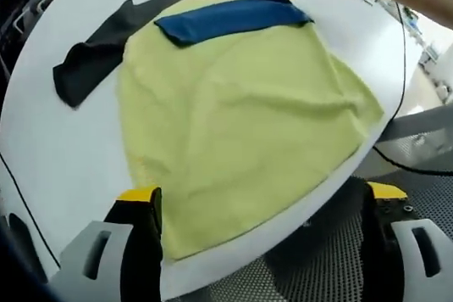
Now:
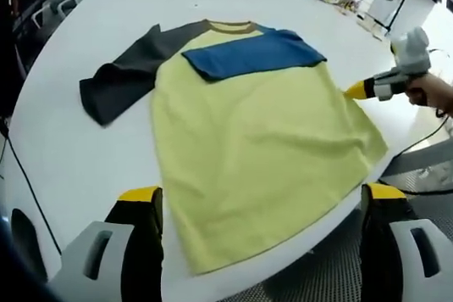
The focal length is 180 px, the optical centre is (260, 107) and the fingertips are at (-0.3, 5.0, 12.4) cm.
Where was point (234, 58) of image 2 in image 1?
[210, 20]
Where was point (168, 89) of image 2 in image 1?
[136, 59]
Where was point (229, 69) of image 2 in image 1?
[203, 32]
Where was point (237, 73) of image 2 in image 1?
[212, 35]
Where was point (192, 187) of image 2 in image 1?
[160, 163]
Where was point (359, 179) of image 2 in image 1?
[353, 147]
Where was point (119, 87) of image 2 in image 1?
[89, 66]
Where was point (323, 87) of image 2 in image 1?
[311, 48]
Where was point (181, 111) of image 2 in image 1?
[150, 81]
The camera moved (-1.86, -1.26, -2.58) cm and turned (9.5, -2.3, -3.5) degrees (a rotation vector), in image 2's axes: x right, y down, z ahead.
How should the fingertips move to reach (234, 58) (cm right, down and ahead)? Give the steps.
Match in image 1: (210, 20)
Lens distortion: too large to triangulate
Estimated depth ≈ 30.2 cm
Right of the camera ≈ -4.5 cm
Down from the camera ≈ -8.6 cm
From the fingertips = (right, down, depth) − fingertips = (-4.5, -8.6, 30.2) − (-0.3, 5.0, 12.4) = (-4.2, -13.6, 17.8) cm
Between the fingers? no
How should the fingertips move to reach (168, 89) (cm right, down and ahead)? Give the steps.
Match in image 1: (136, 59)
Lens distortion: too large to triangulate
Estimated depth ≈ 22.1 cm
Right of the camera ≈ -12.5 cm
Down from the camera ≈ -2.5 cm
From the fingertips = (right, down, depth) − fingertips = (-12.5, -2.5, 22.1) − (-0.3, 5.0, 12.4) = (-12.2, -7.5, 9.7) cm
Between the fingers? no
